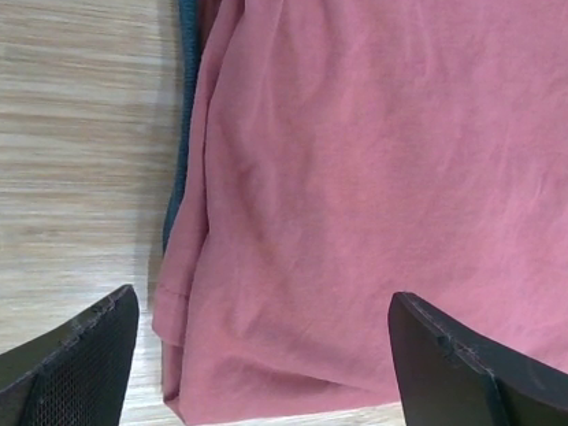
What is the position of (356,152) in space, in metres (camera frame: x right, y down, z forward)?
(0.028, -0.023, 0.210)

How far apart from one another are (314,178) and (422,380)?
0.338ft

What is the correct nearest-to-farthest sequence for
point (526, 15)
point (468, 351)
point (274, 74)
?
point (468, 351) < point (274, 74) < point (526, 15)

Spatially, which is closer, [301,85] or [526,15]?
[301,85]

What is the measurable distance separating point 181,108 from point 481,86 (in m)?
0.126

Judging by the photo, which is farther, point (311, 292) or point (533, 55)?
point (533, 55)

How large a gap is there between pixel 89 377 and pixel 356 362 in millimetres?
143

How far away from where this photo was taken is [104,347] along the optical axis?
11.5 cm

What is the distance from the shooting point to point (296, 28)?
18.8 cm

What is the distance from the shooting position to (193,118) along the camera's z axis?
184 millimetres

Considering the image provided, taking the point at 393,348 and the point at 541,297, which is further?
the point at 541,297

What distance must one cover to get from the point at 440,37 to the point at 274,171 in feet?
0.292

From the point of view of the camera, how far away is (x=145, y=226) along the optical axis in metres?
0.205

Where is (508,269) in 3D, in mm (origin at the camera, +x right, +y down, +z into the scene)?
(104, 26, 249)

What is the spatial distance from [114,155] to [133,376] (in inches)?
3.53

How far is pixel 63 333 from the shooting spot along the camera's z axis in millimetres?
106

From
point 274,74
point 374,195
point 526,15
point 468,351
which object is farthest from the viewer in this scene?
point 526,15

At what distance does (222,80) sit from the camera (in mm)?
179

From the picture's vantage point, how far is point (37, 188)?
0.189 meters

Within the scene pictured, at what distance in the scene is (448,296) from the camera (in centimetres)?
23.8

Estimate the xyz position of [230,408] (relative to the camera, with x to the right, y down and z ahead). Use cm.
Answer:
(-2.1, 7.8, 21.0)

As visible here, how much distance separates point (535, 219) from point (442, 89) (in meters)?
0.079

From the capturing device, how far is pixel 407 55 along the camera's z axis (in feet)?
0.696
